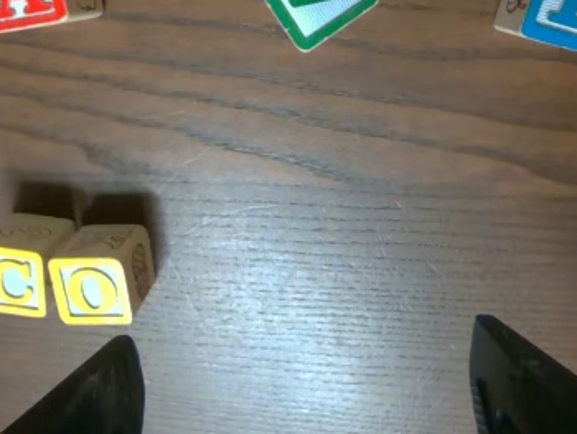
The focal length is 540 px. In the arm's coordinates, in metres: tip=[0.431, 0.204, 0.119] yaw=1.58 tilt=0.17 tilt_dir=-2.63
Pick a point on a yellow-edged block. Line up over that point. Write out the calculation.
Yellow-edged block: at (103, 269)
Going straight down, the gripper lands at: (317, 174)
Error right in the image ≈ -0.080 m
Error up in the image ≈ -0.031 m
Image right, in the arm's axes = (cos(yaw), sin(yaw)) = (cos(1.58), sin(1.58)) = (-0.009, 1.000)
Image up, in the arm's axes = (-sin(yaw), cos(yaw)) = (-1.000, -0.009)
Move = error right * image right + error up * image up = -0.080 * (-0.009, 1.000) + (-0.031) * (-1.000, -0.009) = (0.032, -0.080) m
New position = tip + move = (0.431, 0.204) + (0.032, -0.080) = (0.463, 0.124) m
Length of the move = sqrt(0.032^2 + (-0.080)^2) = 0.086 m
Lined up to begin with (within 0.02 m)? 0.086 >= 0.02, so no
